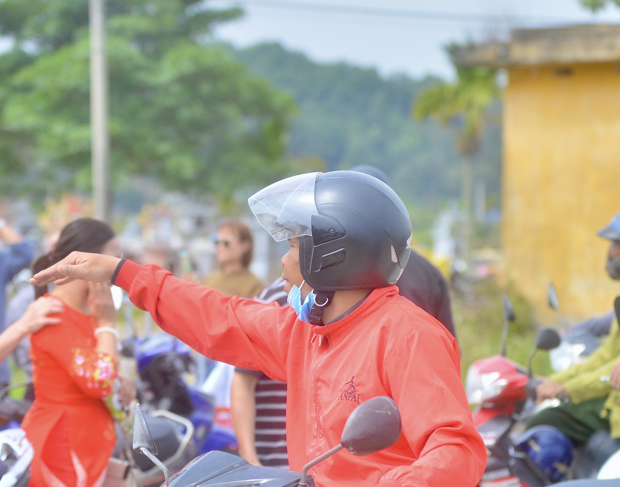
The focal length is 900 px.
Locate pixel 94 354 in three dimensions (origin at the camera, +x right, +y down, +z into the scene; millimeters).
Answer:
(-911, 468, 3744)

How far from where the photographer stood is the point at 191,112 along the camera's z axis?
34121 mm

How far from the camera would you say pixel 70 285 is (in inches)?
152

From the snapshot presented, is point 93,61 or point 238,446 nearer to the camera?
point 238,446

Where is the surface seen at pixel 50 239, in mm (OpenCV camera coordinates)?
(-1680, -31, 5762)

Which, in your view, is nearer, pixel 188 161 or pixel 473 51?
pixel 473 51

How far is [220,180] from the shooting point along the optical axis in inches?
1457

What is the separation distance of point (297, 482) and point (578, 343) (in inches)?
157

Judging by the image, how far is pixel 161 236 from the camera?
31.7 meters

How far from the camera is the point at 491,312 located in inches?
554

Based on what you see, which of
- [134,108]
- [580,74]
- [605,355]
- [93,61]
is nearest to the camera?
[605,355]

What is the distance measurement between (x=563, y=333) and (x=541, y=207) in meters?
7.82

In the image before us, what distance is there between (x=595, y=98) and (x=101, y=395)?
11.1 m

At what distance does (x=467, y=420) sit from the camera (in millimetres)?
2022

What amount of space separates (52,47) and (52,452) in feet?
118

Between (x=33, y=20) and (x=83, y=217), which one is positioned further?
(x=33, y=20)

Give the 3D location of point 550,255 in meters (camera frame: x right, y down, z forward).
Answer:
(3.52, 0.18, 13.66)

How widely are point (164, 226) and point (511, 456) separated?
3331cm

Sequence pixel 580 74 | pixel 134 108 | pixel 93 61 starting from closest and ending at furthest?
pixel 580 74, pixel 93 61, pixel 134 108

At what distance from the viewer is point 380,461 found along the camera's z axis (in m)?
2.08

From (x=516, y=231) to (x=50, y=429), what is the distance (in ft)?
36.3

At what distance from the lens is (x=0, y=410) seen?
4.68 metres

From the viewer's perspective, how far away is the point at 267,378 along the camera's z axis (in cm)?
392
